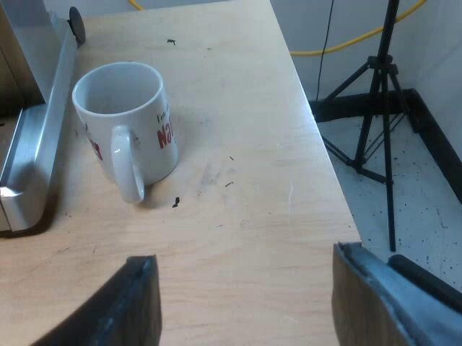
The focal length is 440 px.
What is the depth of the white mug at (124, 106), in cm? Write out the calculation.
Real size ~ 12.2 cm
Edge pixels: (107, 65), (155, 182)
Size in pixels = sqrt((155 - 107)**2 + (182 - 65)**2) = 126 px
Distance = focal length * real size / size in pixels = 440 * 12.2 / 126 = 42.6 cm
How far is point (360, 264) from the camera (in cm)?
10.7
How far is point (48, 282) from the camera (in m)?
0.380
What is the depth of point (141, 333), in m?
0.106
